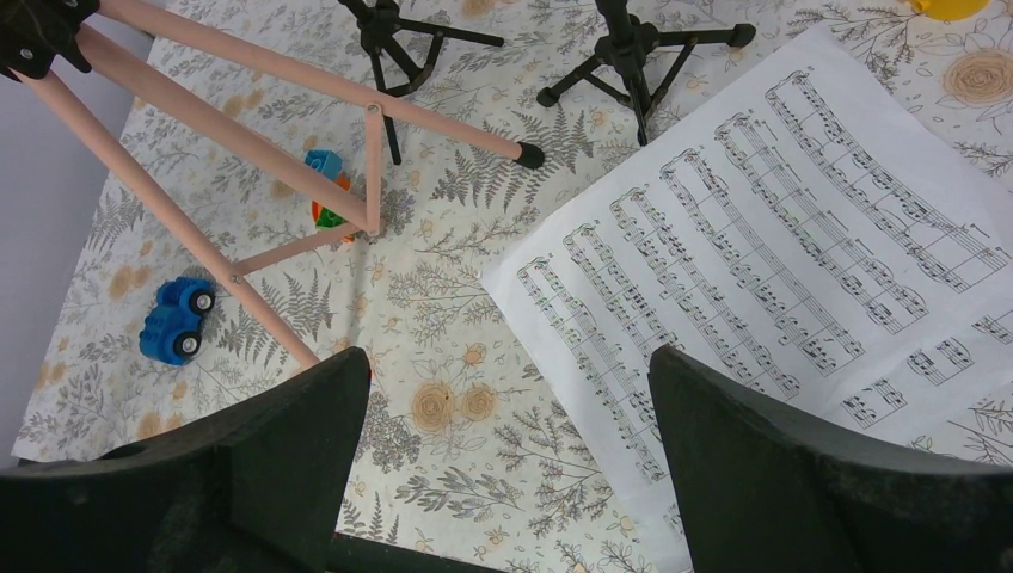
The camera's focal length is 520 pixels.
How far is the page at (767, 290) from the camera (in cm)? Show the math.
Actual span ≈ 29.7 cm
Opposite edges: (568, 411), (970, 167)
Apparent span = √((970 − 568)² + (411 − 167)²) = 470 px
Depth = focal length × actual span ÷ apparent span = 520 × 29.7 ÷ 470 = 32.9 cm
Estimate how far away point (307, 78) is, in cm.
31.1
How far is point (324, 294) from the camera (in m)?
0.51
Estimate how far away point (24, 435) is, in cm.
64.6
